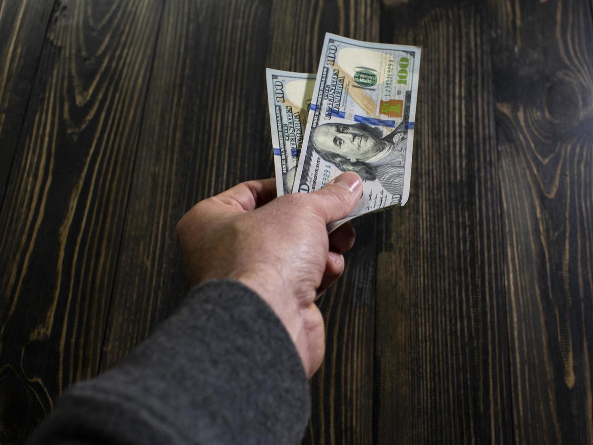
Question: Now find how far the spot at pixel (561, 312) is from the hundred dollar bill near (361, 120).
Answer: approximately 0.186 m

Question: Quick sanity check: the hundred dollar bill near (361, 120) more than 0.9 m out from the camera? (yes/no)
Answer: no

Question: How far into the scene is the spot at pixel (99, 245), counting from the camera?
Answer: approximately 0.467 m

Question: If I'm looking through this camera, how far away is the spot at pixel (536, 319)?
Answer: approximately 0.443 m

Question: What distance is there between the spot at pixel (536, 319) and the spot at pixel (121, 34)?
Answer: approximately 0.381 m

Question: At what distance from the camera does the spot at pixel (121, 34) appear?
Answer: approximately 0.532 m

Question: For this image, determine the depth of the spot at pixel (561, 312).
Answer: approximately 0.445 m

